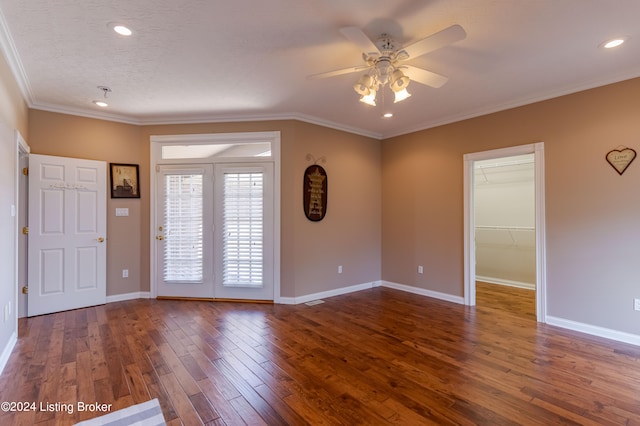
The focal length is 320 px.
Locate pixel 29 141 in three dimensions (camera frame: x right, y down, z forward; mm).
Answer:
(-3588, -883, 3902)

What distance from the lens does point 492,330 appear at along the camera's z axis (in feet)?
11.3

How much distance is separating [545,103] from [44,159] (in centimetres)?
607

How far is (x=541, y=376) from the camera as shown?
8.10 feet

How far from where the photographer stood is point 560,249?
11.7 feet

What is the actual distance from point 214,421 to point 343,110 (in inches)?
145

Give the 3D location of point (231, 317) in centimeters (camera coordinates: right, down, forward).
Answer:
(-108, 128, 386)

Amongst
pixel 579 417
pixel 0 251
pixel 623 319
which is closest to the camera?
pixel 579 417

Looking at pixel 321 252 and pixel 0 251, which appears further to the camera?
pixel 321 252

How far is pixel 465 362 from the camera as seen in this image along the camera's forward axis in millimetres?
2697

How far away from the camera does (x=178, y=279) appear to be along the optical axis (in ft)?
15.1

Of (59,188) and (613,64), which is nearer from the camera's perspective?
(613,64)

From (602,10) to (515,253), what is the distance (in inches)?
173

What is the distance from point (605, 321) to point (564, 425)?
6.55 ft

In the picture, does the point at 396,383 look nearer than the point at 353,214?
Yes

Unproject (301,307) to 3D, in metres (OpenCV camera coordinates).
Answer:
(-0.25, 1.28, 4.27)

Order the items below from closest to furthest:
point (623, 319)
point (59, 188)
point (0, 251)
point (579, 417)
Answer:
1. point (579, 417)
2. point (0, 251)
3. point (623, 319)
4. point (59, 188)

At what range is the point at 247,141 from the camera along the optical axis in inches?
180

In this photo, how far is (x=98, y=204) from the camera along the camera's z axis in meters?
4.32

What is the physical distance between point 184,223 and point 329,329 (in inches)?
103

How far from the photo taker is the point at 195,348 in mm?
2965

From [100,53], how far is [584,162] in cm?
489

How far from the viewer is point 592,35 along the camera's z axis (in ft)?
8.11
